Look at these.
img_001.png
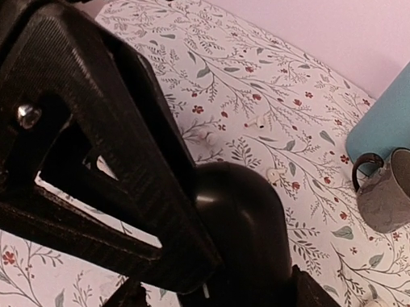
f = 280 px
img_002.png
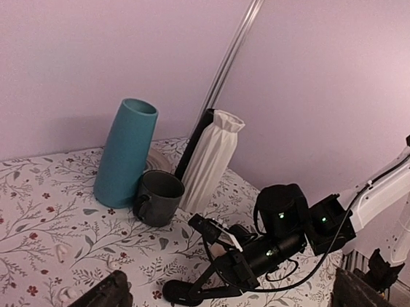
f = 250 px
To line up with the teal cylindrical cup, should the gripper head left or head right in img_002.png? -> Left.
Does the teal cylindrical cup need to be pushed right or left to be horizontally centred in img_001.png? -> Left.
